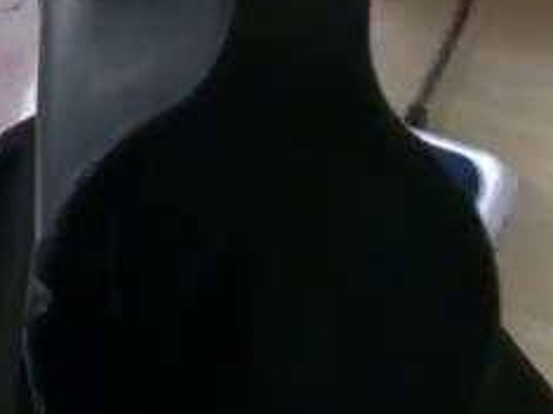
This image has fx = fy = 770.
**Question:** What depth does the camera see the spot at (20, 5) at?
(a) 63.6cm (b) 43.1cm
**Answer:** b

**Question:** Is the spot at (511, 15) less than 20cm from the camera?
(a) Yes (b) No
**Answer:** b

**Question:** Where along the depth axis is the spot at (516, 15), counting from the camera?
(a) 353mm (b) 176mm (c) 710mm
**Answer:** a

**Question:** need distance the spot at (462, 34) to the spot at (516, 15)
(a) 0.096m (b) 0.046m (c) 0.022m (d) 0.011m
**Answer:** c

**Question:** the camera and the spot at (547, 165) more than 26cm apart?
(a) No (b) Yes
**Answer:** b

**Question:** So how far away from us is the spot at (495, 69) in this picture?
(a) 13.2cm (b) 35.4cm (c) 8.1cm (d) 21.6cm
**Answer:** b

